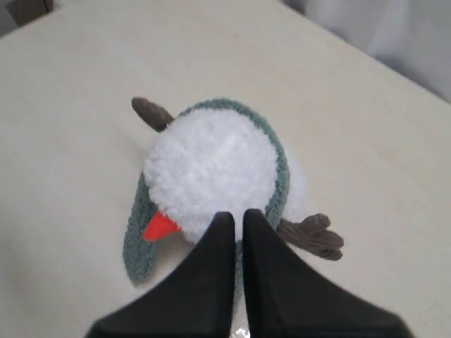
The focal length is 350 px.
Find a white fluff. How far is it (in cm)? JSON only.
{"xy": [210, 165], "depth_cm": 24.2}
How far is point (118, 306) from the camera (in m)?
0.348
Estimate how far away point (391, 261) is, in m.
0.388
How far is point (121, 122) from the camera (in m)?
0.476
